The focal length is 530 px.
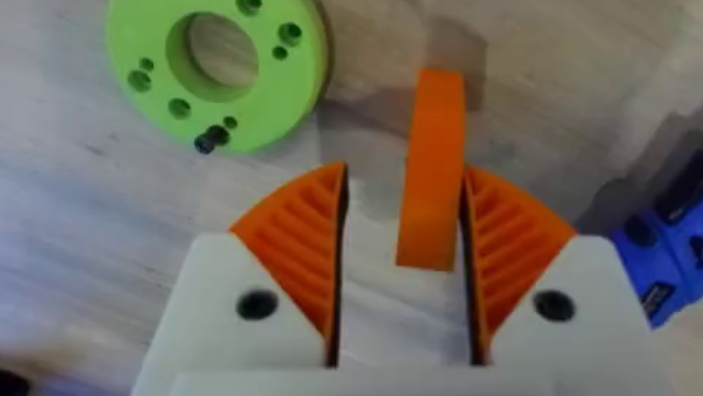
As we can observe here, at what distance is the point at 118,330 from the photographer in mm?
344

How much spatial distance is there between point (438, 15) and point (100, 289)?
0.251 meters

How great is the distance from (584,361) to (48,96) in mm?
265

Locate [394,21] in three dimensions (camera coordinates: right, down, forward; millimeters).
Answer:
(19, -78, 229)

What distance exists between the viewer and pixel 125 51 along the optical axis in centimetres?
22.9

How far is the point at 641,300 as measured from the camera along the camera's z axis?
0.778ft

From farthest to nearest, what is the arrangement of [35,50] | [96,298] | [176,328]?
[96,298], [35,50], [176,328]

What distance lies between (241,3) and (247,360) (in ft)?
0.484

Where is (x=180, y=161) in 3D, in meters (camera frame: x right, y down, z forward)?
(-0.087, -0.019, 0.278)

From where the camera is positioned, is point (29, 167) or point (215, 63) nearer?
point (215, 63)

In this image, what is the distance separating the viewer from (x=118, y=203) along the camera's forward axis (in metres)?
0.296

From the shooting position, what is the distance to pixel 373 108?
0.251 metres

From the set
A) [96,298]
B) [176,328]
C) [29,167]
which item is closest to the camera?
[176,328]

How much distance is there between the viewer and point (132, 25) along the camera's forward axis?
22.3 centimetres

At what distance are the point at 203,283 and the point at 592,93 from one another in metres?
0.186

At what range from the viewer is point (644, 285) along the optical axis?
23.5 cm

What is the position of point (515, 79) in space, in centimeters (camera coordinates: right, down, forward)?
(7.5, -5.4, 23.5)

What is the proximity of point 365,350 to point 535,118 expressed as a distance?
175 mm

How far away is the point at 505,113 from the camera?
0.244 metres

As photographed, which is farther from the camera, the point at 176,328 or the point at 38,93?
the point at 38,93

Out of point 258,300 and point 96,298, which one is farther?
point 96,298

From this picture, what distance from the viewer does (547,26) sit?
22.2 centimetres

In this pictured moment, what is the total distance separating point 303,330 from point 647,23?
19.3cm
